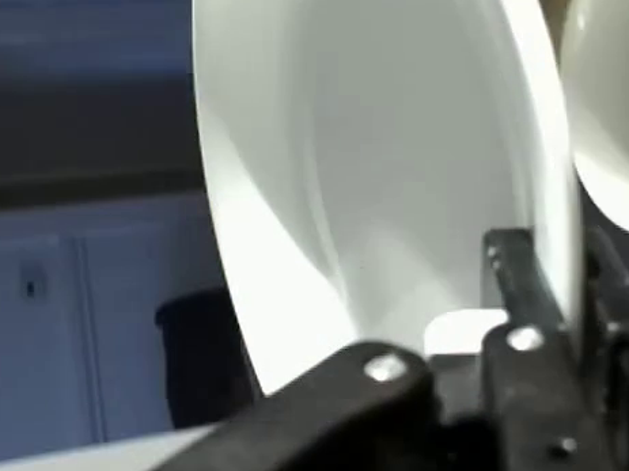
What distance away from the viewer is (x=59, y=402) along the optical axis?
2.734m

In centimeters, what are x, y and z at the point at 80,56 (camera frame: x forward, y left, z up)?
(309.5, 72.0, 55.7)

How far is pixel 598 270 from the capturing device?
14.9 centimetres

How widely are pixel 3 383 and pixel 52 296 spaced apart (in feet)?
0.868

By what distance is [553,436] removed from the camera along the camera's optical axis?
10.0cm

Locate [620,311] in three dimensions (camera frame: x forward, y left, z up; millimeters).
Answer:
(138, -43, -11)

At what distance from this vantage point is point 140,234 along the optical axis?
2.941 meters

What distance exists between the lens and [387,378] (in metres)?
0.118

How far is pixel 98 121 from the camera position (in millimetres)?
3376

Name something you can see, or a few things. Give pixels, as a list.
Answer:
- round white plate (374, 50)

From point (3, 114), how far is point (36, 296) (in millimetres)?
776

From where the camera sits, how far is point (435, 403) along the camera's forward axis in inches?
4.81

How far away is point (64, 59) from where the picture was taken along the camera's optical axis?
3.100 m

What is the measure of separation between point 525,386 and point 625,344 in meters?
0.026
